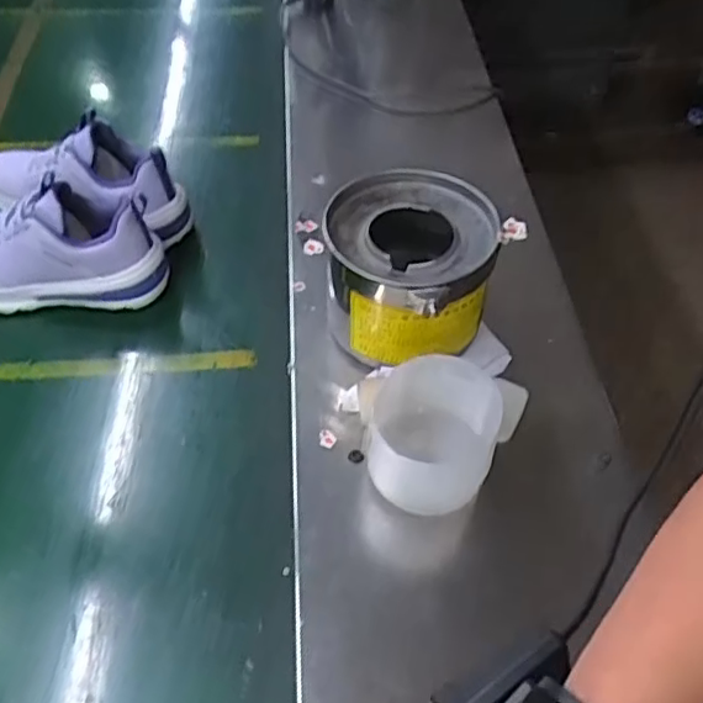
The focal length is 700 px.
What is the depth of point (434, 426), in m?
0.486
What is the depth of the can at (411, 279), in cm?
60.5
